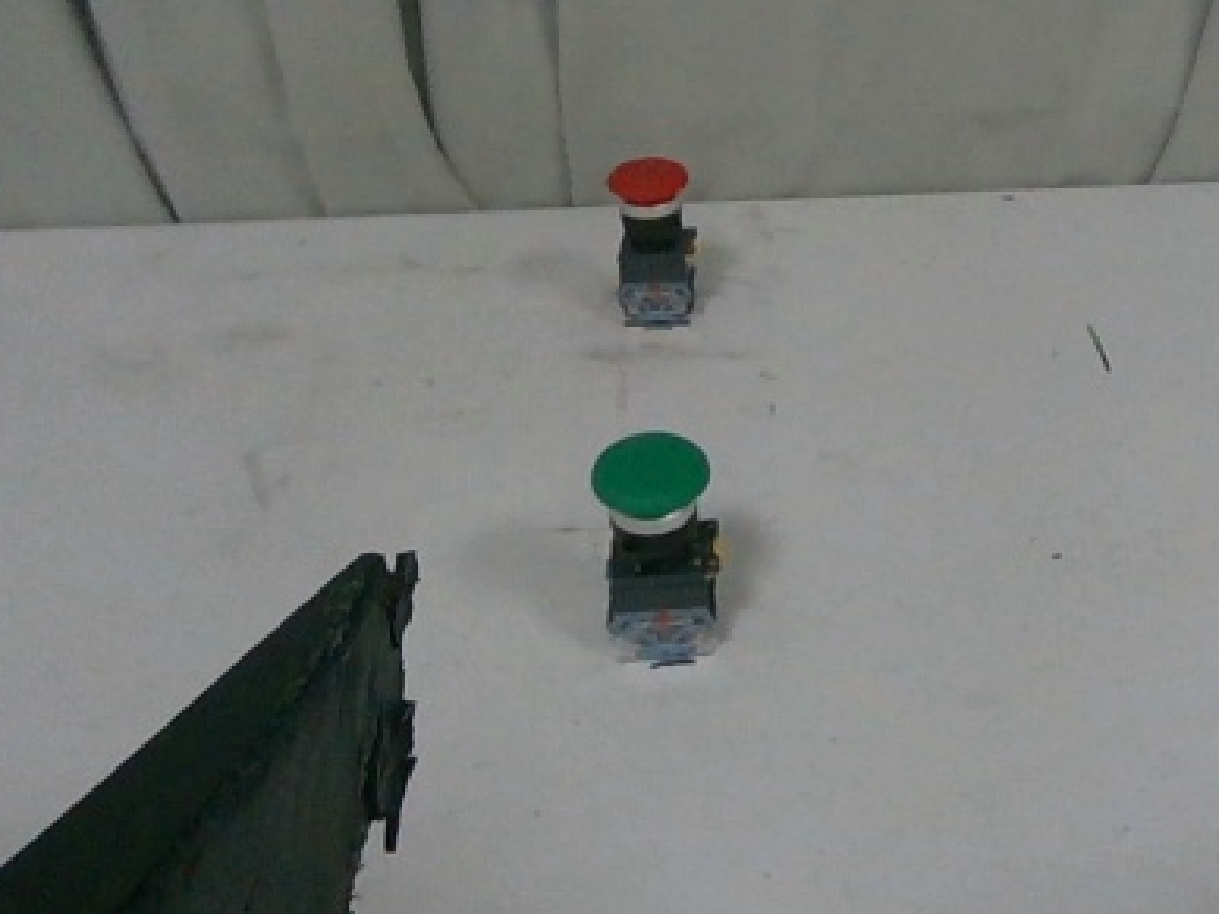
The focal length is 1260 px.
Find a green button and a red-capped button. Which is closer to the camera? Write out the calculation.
Green button: at (651, 475), depth ≈ 40.1 cm
Red-capped button: at (645, 183), depth ≈ 58.4 cm
Compare the depths: 40.1 < 58.4
Closer to the camera: green button
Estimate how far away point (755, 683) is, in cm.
42.3
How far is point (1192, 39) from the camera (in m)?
0.66
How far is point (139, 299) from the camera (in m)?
0.65
